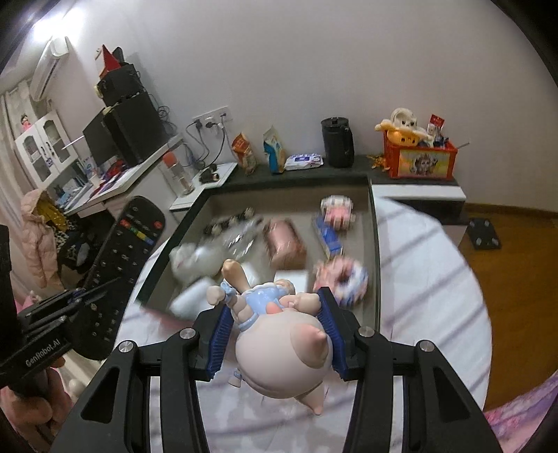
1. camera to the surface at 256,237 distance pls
It's roughly 12.8 inches from the lens.
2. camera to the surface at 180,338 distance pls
It's roughly 2.8 inches from the lens.
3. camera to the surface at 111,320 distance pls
It's roughly 4.9 inches from the lens.
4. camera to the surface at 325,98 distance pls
It's roughly 33.0 inches from the lens.
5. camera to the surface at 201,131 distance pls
It's roughly 42.8 inches from the lens.
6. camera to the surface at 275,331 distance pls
It's roughly 3.2 inches from the lens.
